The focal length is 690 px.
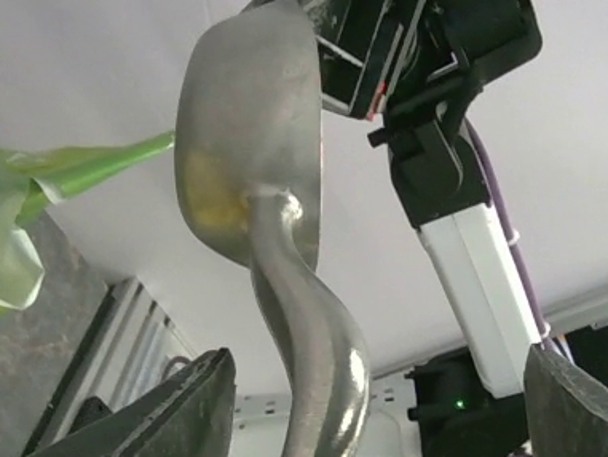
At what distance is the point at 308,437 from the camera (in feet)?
0.402

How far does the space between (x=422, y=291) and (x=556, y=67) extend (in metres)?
0.327

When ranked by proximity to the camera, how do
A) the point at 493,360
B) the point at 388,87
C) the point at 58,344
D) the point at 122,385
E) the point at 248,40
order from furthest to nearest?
1. the point at 122,385
2. the point at 58,344
3. the point at 493,360
4. the point at 388,87
5. the point at 248,40

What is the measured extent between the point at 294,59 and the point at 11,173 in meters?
0.227

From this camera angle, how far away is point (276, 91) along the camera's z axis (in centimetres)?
19.8

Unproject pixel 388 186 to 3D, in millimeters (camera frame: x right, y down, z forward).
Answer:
(103, -50, 827)

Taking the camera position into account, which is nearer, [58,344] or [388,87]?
[388,87]

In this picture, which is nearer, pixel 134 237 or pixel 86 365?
pixel 86 365

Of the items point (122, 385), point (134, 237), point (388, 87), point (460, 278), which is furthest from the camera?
point (134, 237)

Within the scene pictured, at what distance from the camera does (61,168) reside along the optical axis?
14.85 inches

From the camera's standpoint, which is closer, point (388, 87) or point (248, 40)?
point (248, 40)

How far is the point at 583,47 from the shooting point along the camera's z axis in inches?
28.54

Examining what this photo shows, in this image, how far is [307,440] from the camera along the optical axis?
0.122 meters

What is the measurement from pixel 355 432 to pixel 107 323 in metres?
0.749

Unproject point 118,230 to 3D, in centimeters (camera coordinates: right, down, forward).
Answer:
(-22.4, 0.4, 88.3)

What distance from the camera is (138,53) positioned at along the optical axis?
77.5 centimetres

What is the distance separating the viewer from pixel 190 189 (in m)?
0.209

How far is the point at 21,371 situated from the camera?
67.7cm

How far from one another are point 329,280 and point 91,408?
1.066 ft

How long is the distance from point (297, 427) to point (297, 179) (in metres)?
0.082

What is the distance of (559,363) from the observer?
123 millimetres

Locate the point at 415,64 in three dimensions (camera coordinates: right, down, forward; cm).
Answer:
(6.9, -9.9, 42.0)

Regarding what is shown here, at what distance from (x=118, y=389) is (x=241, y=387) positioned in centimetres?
24.8
